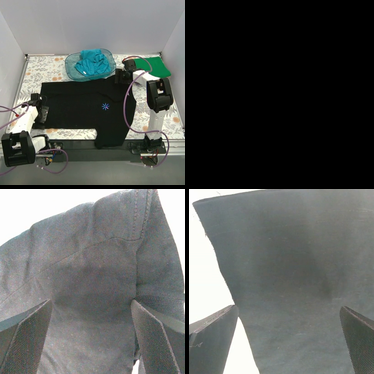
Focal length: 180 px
<question>Tell me how far into the scene the spot at column 201, row 293 sits, measured from the camera.
[A] 15.5 centimeters [B] 22.3 centimeters</question>
<answer>A</answer>
<question>the depth at the cloth at column 328, row 268?
[A] 50.2 centimeters [B] 7.7 centimeters [C] 26.9 centimeters [D] 14.4 centimeters</question>
<answer>D</answer>
<question>Estimate the camera's range to the spot at column 352, row 247.
[A] 13.5 centimeters [B] 78.1 centimeters [C] 43.5 centimeters [D] 24.2 centimeters</question>
<answer>A</answer>
<question>Between the spot at column 321, row 321 and the spot at column 289, row 353, which is further from where the shot was taken?
[A] the spot at column 289, row 353 [B] the spot at column 321, row 321</question>
<answer>A</answer>
<question>Please compute the straight-line distance between the spot at column 352, row 247 and the cloth at column 328, row 268.
[A] 7.5 centimeters [B] 4.2 centimeters [C] 2.4 centimeters [D] 13.4 centimeters</question>
<answer>C</answer>
<question>Between the spot at column 223, row 235 and the spot at column 297, row 328, which is further from where the shot was taken?
[A] the spot at column 223, row 235 [B] the spot at column 297, row 328</question>
<answer>B</answer>
